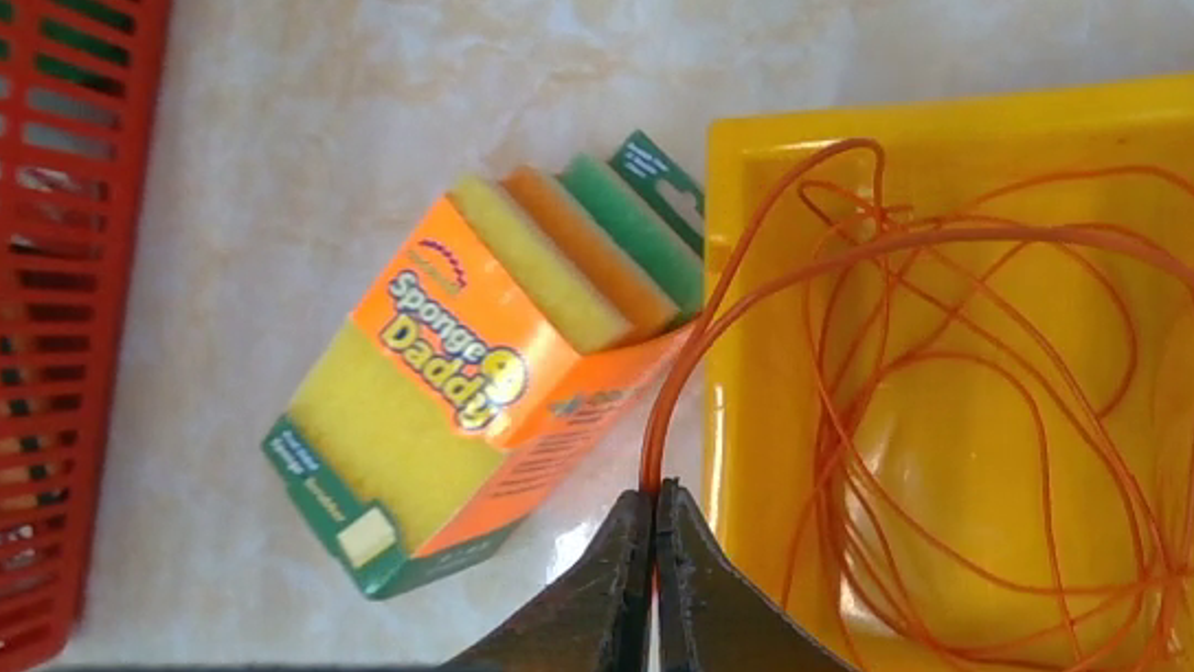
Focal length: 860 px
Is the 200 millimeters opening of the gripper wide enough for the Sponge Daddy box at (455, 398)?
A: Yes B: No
A
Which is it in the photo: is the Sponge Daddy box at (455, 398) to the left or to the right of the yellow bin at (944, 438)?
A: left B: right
A
